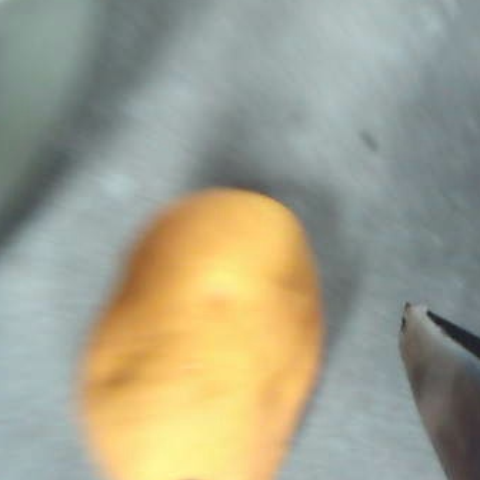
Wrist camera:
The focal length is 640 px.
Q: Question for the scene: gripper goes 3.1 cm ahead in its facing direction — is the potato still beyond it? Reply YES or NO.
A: NO
